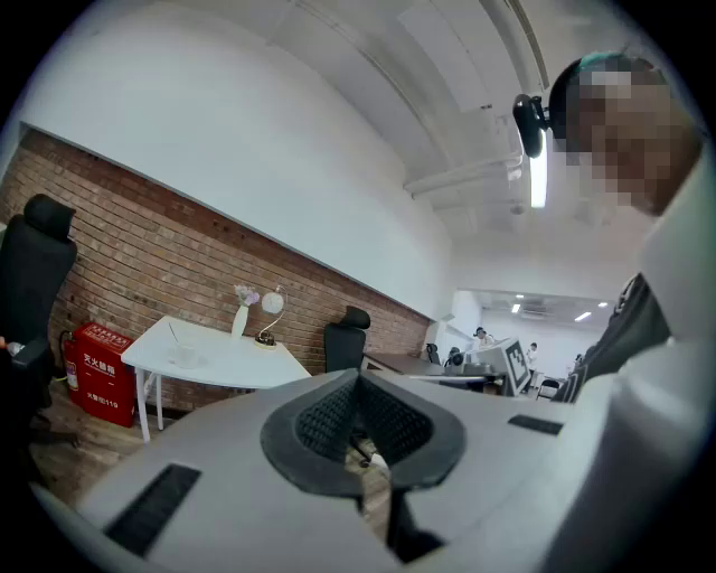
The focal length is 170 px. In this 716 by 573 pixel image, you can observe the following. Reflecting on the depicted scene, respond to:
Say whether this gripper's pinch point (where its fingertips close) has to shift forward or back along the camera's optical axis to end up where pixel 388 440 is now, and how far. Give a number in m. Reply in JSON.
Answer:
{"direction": "back", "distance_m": 0.039}

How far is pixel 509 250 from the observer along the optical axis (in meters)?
2.418

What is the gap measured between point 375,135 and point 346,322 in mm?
2047

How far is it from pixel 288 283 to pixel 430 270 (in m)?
2.125

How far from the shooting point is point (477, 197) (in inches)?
80.97

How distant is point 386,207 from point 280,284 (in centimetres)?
134.0

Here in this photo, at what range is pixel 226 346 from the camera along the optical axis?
0.752 metres

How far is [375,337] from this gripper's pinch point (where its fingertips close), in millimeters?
1934

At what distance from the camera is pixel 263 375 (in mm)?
653

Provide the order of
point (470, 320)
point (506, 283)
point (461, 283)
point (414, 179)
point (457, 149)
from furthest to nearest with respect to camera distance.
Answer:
point (470, 320), point (461, 283), point (506, 283), point (414, 179), point (457, 149)

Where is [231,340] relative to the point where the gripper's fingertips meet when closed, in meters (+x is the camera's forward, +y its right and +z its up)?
(0.739, -0.770, -0.272)

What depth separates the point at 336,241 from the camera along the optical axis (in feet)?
4.344

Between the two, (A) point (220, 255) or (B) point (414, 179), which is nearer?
(A) point (220, 255)

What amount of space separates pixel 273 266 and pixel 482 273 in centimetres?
324.4

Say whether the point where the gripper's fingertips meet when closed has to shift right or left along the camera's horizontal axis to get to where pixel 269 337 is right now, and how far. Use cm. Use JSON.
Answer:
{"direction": "left", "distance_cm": 59.8}

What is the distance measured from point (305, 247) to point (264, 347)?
2.365ft

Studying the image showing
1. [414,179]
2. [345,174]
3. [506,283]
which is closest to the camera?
[345,174]

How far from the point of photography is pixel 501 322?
4.604m

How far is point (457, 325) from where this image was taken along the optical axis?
372.8 cm

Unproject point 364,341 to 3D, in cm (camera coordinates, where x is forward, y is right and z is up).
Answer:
(166.0, 6.0, -56.0)

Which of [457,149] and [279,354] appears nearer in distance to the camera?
[279,354]

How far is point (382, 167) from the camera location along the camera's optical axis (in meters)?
1.641

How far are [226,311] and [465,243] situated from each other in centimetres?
383.3

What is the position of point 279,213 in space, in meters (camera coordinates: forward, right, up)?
(0.998, -0.518, 0.482)

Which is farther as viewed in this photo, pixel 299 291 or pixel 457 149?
pixel 457 149

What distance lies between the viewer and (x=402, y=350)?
7.891 feet

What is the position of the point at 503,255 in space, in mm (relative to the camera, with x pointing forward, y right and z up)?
(2471, 2625, 559)
